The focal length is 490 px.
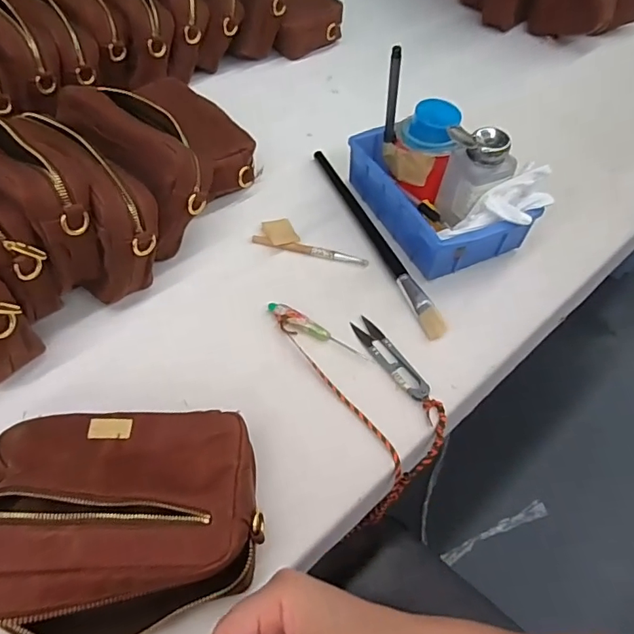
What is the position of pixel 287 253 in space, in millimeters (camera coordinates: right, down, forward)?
(-33, -70, 541)

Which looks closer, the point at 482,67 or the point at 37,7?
the point at 37,7

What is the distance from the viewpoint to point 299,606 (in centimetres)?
26.6

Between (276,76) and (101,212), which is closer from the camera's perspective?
(101,212)

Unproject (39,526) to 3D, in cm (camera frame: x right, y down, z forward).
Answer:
(-16.0, 12.1, 28.3)

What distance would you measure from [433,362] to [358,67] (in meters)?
0.532

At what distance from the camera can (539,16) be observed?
88.7cm

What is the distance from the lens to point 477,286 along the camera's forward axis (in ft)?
1.857

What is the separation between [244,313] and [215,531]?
0.231 metres

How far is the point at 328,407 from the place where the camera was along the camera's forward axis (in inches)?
17.01

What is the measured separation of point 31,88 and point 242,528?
554mm

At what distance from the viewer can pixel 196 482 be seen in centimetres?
32.7

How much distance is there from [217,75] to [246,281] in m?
0.440

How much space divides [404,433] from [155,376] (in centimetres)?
23.0

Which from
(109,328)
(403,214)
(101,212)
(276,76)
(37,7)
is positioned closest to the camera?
(101,212)

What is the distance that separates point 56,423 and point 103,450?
0.149 feet

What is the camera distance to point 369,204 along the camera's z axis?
1.921 feet

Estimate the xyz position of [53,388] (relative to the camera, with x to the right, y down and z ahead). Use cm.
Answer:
(-23.4, 6.4, 43.5)

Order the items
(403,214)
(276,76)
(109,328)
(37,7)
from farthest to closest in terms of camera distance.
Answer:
(276,76) → (37,7) → (403,214) → (109,328)

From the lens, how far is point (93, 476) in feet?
1.031

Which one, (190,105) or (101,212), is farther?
(190,105)

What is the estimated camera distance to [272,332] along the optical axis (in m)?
0.477

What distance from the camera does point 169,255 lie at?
0.510 meters
